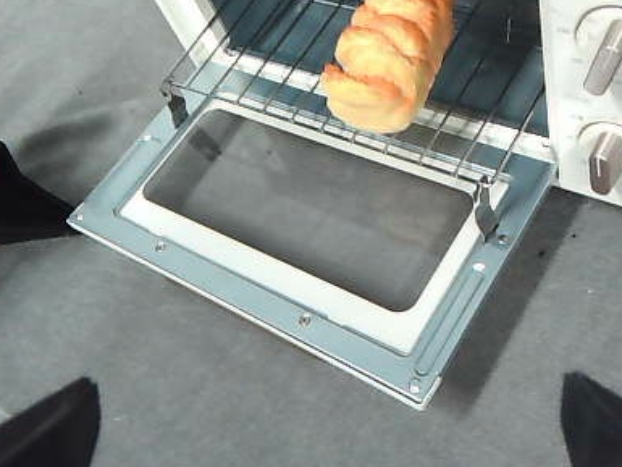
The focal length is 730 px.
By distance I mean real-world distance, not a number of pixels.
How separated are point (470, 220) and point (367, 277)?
0.080m

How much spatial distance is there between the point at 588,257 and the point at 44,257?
39.4 cm

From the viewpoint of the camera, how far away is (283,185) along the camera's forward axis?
534mm

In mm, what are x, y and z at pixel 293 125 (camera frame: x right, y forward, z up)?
(-13, 518, 77)

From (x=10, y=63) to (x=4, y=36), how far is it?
50 millimetres

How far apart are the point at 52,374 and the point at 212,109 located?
22.6 centimetres

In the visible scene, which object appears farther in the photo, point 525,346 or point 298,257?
point 298,257

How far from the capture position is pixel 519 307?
42.5 cm

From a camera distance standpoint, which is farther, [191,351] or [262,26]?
[262,26]

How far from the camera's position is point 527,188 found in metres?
0.422

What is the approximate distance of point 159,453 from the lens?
0.446 metres

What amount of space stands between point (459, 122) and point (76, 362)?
0.989ft

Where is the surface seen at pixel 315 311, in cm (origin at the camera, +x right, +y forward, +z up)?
(0.3, 43.1, -4.6)

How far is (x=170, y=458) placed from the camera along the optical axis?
442 mm

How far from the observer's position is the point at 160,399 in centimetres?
46.7

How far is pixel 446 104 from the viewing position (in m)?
0.457

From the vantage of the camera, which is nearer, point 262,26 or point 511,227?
point 511,227

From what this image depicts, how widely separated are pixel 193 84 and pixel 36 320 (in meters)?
0.213

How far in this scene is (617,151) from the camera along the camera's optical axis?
0.360 metres

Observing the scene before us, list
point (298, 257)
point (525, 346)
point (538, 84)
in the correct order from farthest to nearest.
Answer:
point (298, 257)
point (538, 84)
point (525, 346)

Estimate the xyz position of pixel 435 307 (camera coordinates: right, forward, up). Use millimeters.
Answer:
(69, 404, -41)

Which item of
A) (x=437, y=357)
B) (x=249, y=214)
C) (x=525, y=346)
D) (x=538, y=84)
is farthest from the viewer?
(x=249, y=214)

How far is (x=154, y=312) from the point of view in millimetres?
507
